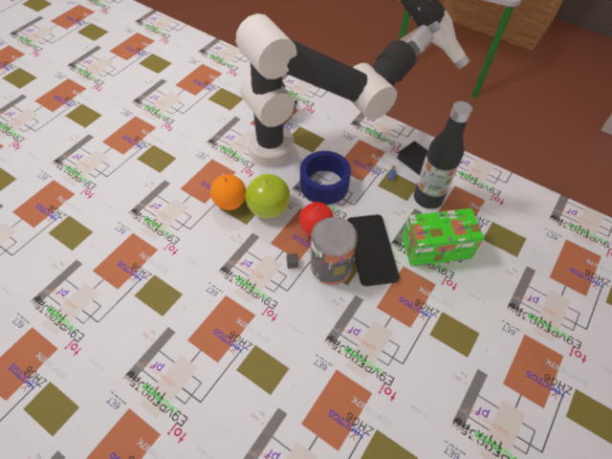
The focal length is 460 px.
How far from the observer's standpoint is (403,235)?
85.5 centimetres

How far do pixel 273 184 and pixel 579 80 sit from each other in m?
1.986

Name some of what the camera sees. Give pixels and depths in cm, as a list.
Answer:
- bottle (443,159): 78.9 cm
- box (442,236): 78.3 cm
- phone (374,251): 83.9 cm

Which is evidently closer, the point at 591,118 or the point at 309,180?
the point at 309,180

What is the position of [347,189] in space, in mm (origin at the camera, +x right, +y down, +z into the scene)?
(82, -79, 912)

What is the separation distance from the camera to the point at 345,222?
752 millimetres

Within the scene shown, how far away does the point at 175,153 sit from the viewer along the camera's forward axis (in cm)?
97.8

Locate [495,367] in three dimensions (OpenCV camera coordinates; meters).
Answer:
(0.302, 0.220, 0.733)

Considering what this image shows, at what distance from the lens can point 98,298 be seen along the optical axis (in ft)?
2.598

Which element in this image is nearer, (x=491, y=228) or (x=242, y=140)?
(x=491, y=228)

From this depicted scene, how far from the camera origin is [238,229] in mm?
873

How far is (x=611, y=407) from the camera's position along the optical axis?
2.300 feet

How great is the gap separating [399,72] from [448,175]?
22.9 cm

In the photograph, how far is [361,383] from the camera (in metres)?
0.717

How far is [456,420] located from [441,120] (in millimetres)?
1565

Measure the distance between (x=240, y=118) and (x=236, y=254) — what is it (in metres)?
0.357

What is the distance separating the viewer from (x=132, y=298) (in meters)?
0.792

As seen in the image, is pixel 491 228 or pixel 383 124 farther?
pixel 383 124
